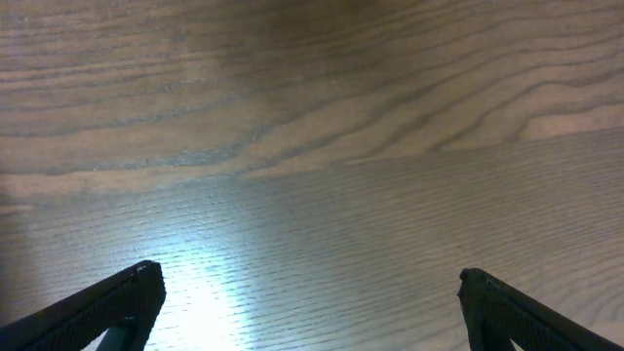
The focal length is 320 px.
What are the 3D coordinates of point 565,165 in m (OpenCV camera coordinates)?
(0.217, -0.008, 0.264)

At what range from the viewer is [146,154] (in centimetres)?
21.7

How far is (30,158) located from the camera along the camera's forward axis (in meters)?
0.207

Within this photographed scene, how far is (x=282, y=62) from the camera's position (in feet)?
0.726

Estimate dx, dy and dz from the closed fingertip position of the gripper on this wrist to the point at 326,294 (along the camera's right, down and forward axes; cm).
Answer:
(1.4, 6.1, 15.5)

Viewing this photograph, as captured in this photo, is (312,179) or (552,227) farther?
(552,227)

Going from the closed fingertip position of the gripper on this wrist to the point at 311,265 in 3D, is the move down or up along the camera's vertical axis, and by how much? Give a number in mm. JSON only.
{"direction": "down", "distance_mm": 36}

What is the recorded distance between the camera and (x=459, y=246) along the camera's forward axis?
0.855 feet

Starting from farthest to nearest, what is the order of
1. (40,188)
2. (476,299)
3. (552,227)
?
1. (552,227)
2. (40,188)
3. (476,299)

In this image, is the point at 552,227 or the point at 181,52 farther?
the point at 552,227

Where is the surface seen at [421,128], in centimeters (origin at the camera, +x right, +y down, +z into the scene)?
(8.6, -3.5, 24.2)

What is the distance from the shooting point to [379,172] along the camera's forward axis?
9.53 inches

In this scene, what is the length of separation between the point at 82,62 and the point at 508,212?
33.6 centimetres

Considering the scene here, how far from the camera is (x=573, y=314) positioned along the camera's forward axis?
287 millimetres

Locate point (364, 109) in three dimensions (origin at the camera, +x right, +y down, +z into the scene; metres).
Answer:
(0.041, -0.048, 0.234)

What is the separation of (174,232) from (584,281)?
0.355 meters

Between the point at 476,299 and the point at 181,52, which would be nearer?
the point at 476,299

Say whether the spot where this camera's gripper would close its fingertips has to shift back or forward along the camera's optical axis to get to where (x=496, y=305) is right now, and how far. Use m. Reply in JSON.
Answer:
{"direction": "back", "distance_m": 0.018}

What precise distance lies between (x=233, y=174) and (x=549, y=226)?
0.883ft

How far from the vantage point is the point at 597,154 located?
267mm

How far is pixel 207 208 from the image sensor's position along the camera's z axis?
0.228m

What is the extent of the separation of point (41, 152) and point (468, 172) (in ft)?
1.013

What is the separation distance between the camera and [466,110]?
9.65 inches

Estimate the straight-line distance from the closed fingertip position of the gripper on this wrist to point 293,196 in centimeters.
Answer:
14.2

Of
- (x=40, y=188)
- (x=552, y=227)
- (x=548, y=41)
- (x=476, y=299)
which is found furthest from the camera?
(x=552, y=227)

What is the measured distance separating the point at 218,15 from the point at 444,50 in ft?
0.540

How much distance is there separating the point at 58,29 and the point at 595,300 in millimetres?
479
